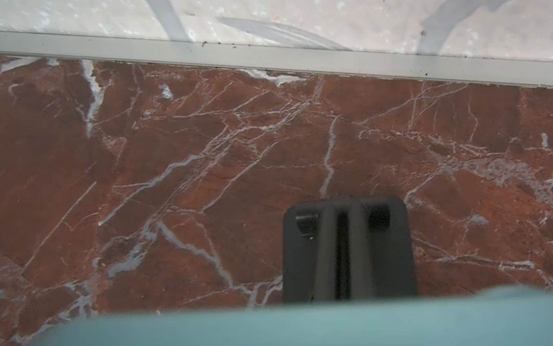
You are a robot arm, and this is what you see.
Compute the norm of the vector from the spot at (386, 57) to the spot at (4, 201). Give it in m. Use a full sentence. The Euclidean distance from the spot at (386, 57) to the spot at (4, 201) measures 0.272 m.
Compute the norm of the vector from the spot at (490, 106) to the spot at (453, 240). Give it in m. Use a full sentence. The Euclidean distance from the spot at (490, 106) to the spot at (453, 240) measures 0.088 m.
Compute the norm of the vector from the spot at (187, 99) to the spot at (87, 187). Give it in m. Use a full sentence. The Euclidean distance from the spot at (187, 99) to the spot at (87, 187) measures 0.081 m.
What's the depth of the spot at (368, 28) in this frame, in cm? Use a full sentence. From where the picture was taken, the spot at (368, 28) is about 23.0 cm away.
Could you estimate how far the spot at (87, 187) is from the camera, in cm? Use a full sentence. In camera coordinates, the spot at (87, 187) has a depth of 24.2 cm.
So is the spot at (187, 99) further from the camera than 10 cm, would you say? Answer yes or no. Yes
